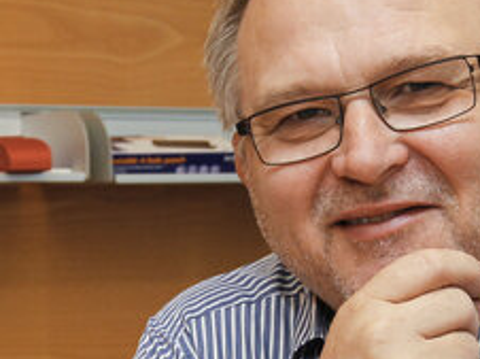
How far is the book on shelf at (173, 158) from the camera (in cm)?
191.8
